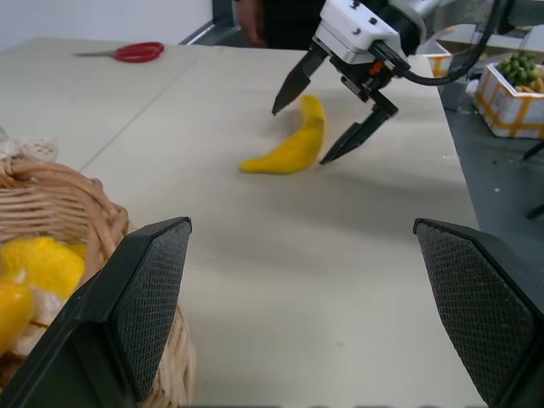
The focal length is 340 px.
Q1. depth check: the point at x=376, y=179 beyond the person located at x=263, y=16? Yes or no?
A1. No

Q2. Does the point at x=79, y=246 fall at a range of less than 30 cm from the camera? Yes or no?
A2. Yes

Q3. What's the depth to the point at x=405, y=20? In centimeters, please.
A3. 28.0 cm

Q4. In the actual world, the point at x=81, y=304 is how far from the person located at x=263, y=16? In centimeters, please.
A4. 94.6 cm

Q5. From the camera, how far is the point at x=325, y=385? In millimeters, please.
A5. 187 mm

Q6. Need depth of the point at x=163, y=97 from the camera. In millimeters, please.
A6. 482 mm

